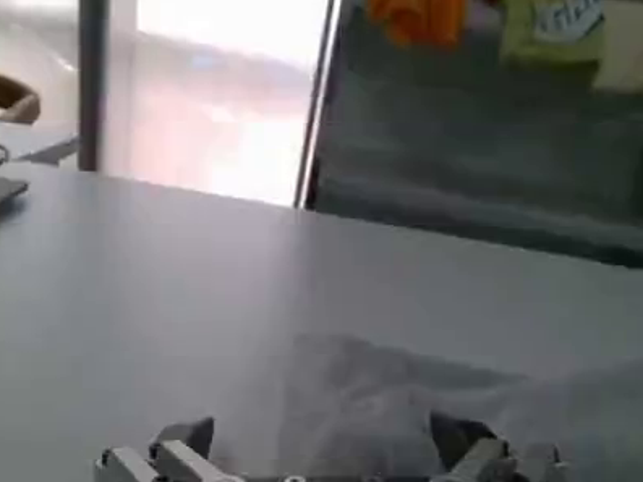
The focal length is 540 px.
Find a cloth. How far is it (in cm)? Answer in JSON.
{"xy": [425, 21], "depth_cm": 98.4}
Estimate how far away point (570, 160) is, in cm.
145.4
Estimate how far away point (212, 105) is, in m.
1.63
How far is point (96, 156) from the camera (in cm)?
170.6
